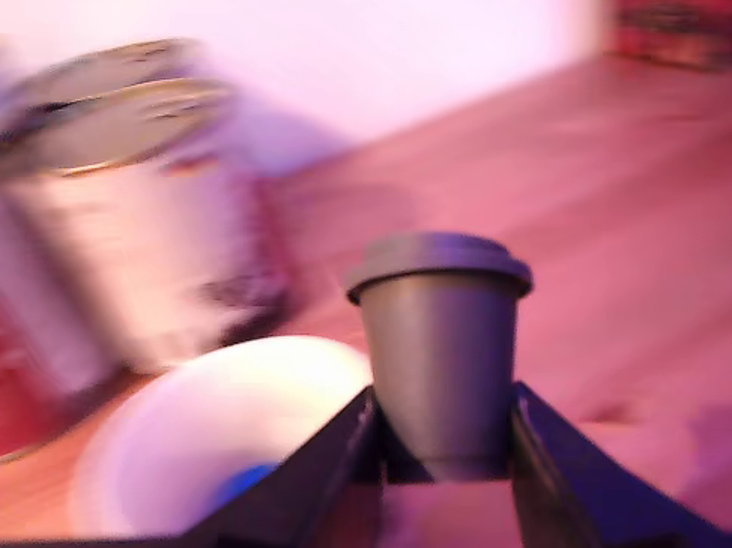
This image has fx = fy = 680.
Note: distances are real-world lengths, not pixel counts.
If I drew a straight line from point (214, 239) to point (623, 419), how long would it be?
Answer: 19.4 centimetres
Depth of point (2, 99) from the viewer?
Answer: 34.2 centimetres
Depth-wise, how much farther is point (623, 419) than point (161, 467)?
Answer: 4.9 centimetres
